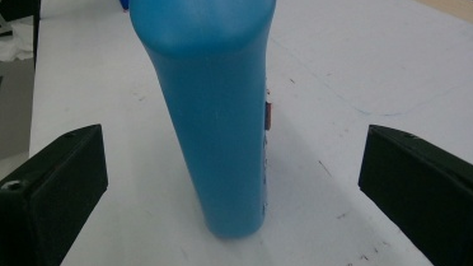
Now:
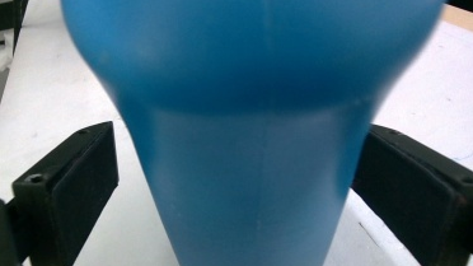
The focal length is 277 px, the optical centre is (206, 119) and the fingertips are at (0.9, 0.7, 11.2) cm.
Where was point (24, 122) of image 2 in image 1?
[57, 100]
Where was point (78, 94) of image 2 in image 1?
[97, 76]
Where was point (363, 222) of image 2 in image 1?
[321, 160]
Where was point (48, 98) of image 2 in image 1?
[73, 80]
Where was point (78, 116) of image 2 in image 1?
[99, 93]
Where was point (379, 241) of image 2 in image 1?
[332, 172]
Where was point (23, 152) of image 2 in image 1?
[60, 122]
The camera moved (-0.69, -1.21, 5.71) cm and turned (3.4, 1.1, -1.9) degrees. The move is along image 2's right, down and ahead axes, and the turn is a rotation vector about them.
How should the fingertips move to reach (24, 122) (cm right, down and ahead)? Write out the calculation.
In image 1: (57, 100)
Lens distortion: small
With the camera's turn undone = (57, 100) rotated by (-3.4, -1.1, 1.9) degrees = (51, 111)
Parallax in x = 51 - 24 = 27 px
Pixels from centre = 51 - 206 = -155 px
Depth = (focal length · move right - pixels from centre · move ahead) / parallax = (277 · (-0.69) - (-155) · 5.71) / 27 = (-191.13 - (-885.05)) / 27 = 693.92 / 27 = 25.7 cm
Right of the camera = (x - centre x) · depth / focal length = (24 - 206) · 25.7 / 277 = -16.9 cm
Down from the camera = (y - centre y) · depth / focal length = (122 - 119) · 25.7 / 277 = 0.3 cm
Offset = (right, down, depth) - fingertips = (-16.9, 0.3, 25.7) - (0.9, 0.7, 11.2) = (-17.8, -0.4, 14.5) cm
Between the fingers? no
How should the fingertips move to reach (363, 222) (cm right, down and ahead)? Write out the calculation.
In image 1: (321, 160)
Lens distortion: small
With the camera's turn undone = (321, 160) rotated by (-3.4, -1.1, 1.9) degrees = (314, 180)
Parallax in x = 314 - 363 = -49 px
Pixels from centre = 314 - 206 = 108 px
Depth = (focal length · move right - pixels from centre · move ahead) / parallax = (277 · (-0.69) - 108 · 5.71) / (-49) = (-191.13 - 616.68) / (-49) = -807.81 / (-49) = 16.5 cm
Right of the camera = (x - centre x) · depth / focal length = (363 - 206) · 16.5 / 277 = 9.4 cm
Down from the camera = (y - centre y) · depth / focal length = (222 - 119) · 16.5 / 277 = 6.1 cm
Offset = (right, down, depth) - fingertips = (9.4, 6.1, 16.5) - (0.9, 0.7, 11.2) = (8.5, 5.4, 5.3) cm
Between the fingers? no
